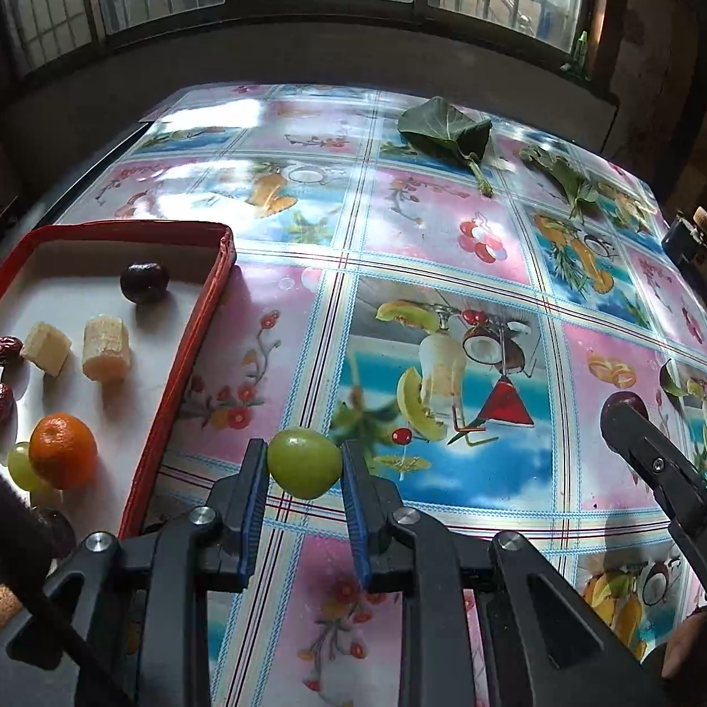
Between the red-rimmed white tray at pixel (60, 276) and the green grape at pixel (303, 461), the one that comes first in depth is the green grape.
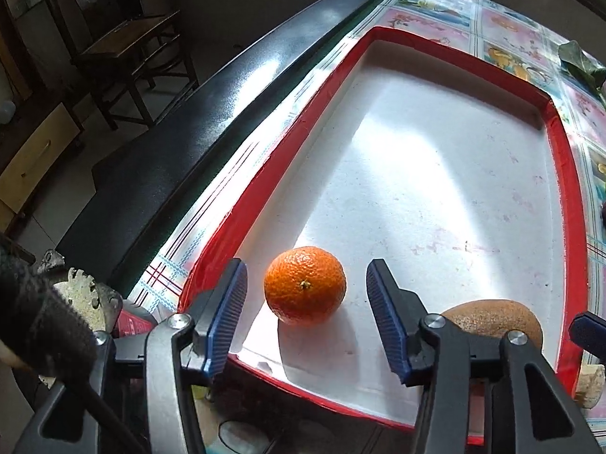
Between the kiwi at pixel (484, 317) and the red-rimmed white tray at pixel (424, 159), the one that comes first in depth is the kiwi.
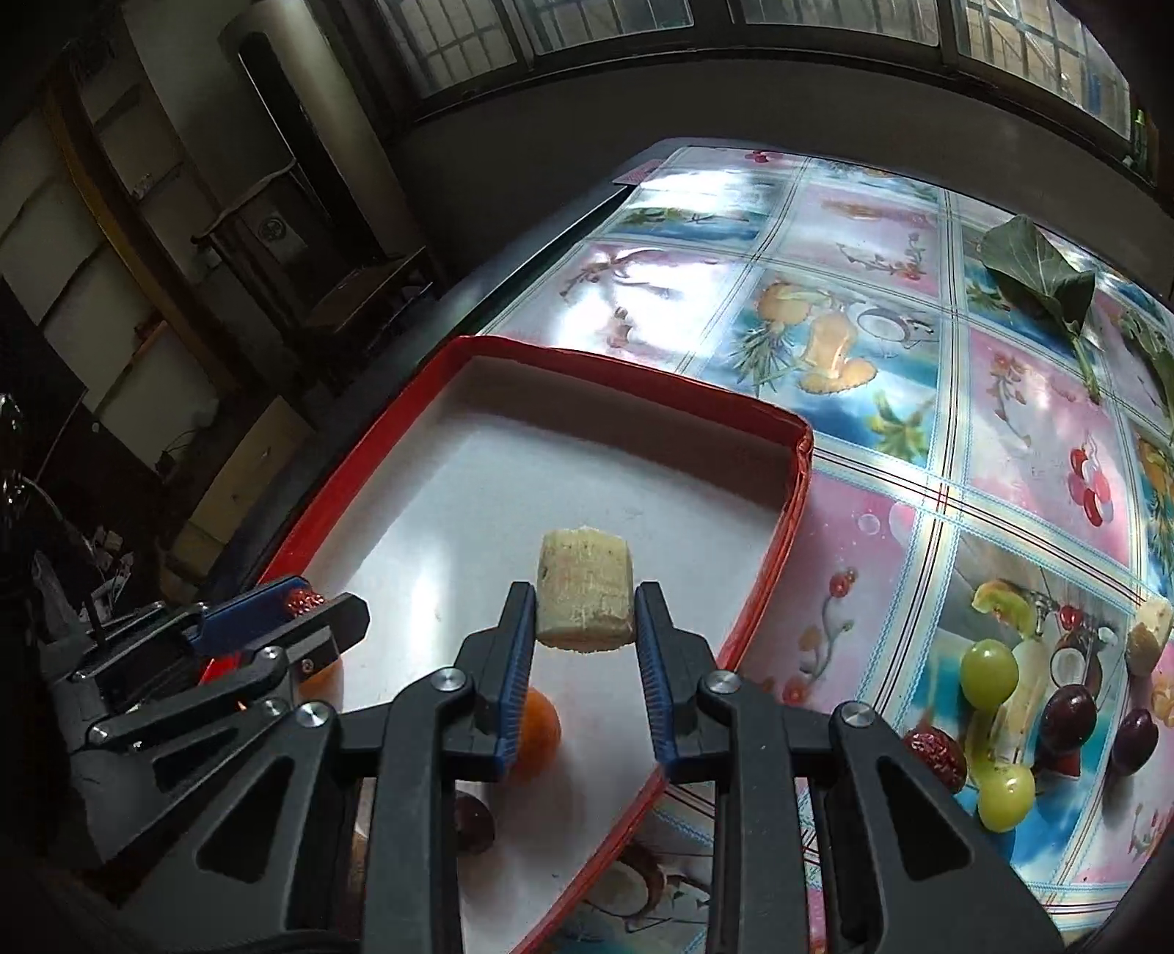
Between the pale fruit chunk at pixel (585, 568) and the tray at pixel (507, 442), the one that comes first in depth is the pale fruit chunk.
